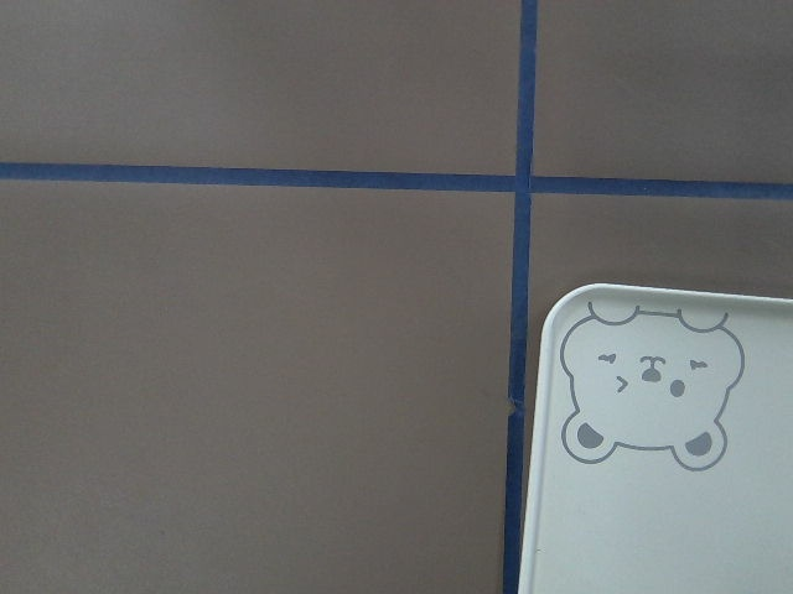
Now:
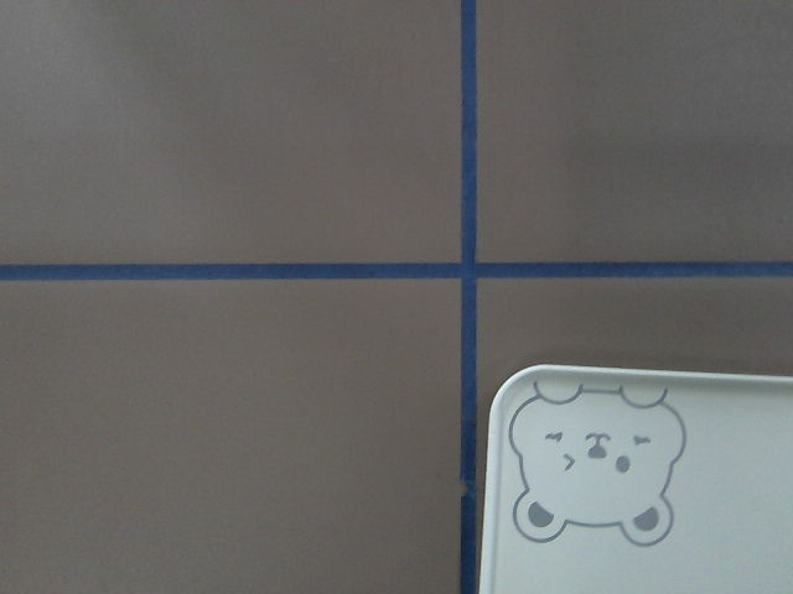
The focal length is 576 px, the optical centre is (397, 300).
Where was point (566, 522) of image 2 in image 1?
[616, 445]
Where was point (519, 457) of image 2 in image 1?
[570, 377]
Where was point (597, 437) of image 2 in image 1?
[652, 360]
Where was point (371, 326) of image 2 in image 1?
[420, 239]
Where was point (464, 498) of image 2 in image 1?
[511, 417]
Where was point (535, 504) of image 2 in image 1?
[585, 425]
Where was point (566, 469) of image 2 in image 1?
[619, 391]
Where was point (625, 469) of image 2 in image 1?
[679, 393]
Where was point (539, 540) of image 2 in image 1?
[588, 461]
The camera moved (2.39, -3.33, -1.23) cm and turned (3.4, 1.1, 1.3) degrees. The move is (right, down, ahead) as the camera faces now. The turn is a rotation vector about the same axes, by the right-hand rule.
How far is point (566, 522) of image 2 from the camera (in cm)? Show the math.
Match in image 1: (616, 445)
Lens distortion: small
Without the rotation = (616, 445) rotated by (-3.4, -1.1, -1.3) degrees = (611, 476)
Shift in y = 476 - 522 = -46 px
Pixels from centre = 476 - 300 = 176 px
Depth = (focal length * move down - pixels from centre * move ahead) / shift = (576 * (-3.33) - 176 * (-1.23)) / (-46) = (-1918.08 - (-216.48)) / (-46) = -1701.6 / (-46) = 37.0 cm
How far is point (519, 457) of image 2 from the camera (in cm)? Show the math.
Match in image 1: (570, 377)
Lens distortion: small
Without the rotation = (570, 377) rotated by (-3.4, -1.1, -1.3) degrees = (562, 408)
Shift in y = 408 - 457 = -49 px
Pixels from centre = 408 - 300 = 108 px
Depth = (focal length * move down - pixels from centre * move ahead) / shift = (576 * (-3.33) - 108 * (-1.23)) / (-49) = (-1918.08 - (-132.84)) / (-49) = -1785.24 / (-49) = 36.4 cm
